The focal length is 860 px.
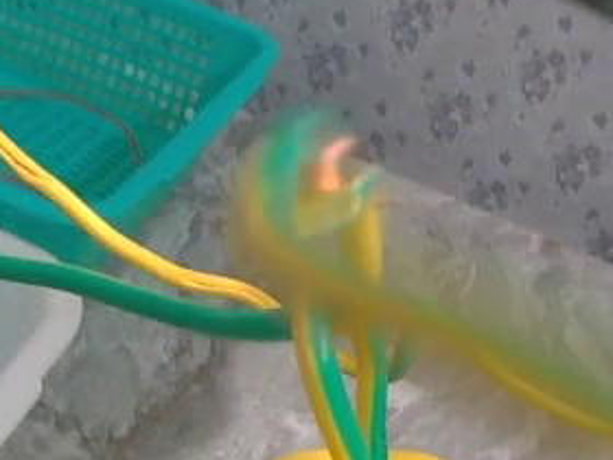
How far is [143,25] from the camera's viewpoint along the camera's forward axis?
0.613m

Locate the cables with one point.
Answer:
[62,277]

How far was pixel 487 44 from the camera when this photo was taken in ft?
2.263

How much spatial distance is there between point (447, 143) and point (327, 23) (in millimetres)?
148

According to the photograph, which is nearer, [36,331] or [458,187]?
[36,331]

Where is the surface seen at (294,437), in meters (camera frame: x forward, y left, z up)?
(0.470, 0.006, -0.111)

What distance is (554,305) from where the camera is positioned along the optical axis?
61.3 cm

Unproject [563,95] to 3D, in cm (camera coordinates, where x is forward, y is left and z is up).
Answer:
(69.0, -21.1, 11.0)

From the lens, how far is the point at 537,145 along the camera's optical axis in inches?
28.37

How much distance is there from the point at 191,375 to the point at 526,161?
380 mm

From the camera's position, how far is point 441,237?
2.104 feet

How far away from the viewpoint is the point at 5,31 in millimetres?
648

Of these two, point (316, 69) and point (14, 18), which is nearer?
point (14, 18)

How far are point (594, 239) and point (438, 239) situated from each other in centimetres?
18.9

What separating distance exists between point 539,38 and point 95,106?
34.8 cm

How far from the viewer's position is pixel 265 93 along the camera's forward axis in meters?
0.781

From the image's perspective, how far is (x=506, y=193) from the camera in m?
0.754

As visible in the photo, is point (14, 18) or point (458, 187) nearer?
point (14, 18)
